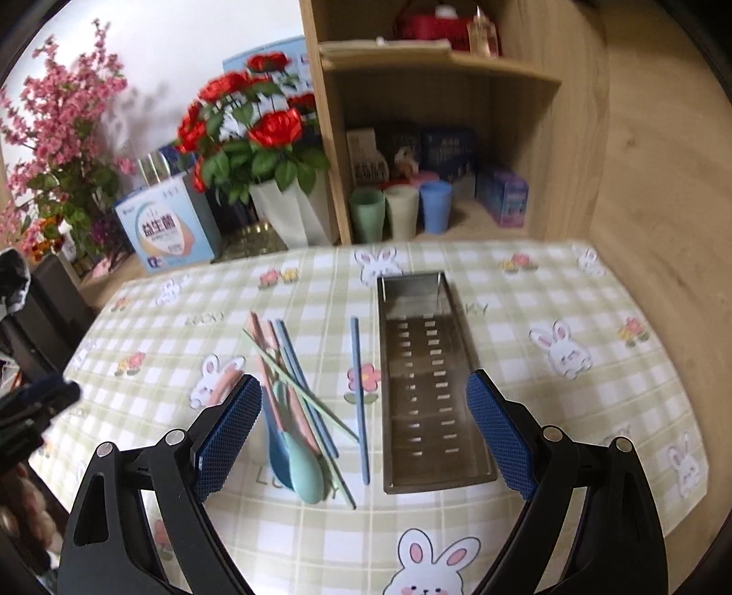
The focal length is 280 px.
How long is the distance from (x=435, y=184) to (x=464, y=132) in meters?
0.219

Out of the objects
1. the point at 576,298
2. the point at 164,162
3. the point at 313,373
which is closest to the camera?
the point at 313,373

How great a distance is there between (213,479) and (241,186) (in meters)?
0.467

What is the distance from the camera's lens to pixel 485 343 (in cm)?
33.3

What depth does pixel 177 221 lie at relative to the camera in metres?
0.567

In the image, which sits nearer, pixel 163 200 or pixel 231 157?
pixel 231 157

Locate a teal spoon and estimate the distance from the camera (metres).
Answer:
(304, 466), 0.225 metres

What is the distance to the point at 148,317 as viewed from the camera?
46.4cm

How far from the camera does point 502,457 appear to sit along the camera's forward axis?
0.075 m

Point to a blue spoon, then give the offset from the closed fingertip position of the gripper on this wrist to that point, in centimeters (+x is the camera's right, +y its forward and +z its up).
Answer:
(280,450), offset (-8.2, 12.1, -11.1)

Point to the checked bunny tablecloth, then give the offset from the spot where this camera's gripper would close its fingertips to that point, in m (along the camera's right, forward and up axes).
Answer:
[571,284], offset (0.365, 0.262, 0.070)

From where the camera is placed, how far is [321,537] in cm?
19.1

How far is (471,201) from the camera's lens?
27.82 inches

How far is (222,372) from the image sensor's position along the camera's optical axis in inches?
13.69

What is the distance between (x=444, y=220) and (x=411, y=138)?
210 mm

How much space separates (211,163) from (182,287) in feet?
1.002

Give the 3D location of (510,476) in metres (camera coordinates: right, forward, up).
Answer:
(0.047, 0.068, -0.054)

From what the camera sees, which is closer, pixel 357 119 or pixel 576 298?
pixel 576 298

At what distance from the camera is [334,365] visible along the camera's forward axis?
1.114ft

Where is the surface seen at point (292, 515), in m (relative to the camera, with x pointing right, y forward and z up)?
(-0.065, 0.208, -0.201)

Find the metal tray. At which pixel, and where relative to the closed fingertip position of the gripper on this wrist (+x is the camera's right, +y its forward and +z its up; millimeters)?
[430, 380], offset (77, 178, -50)
